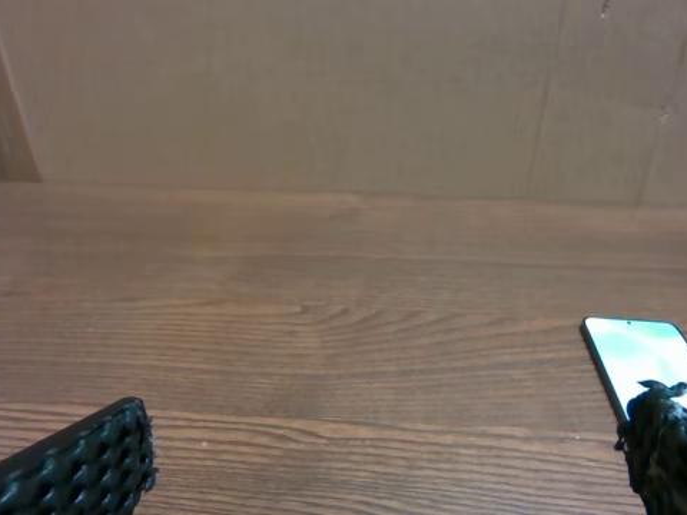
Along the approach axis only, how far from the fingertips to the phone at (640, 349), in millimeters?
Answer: 215 mm
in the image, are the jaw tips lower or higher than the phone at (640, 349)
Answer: lower
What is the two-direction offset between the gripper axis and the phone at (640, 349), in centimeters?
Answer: right by 20.1 cm; down by 14.5 cm
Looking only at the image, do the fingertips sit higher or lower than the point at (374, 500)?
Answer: higher
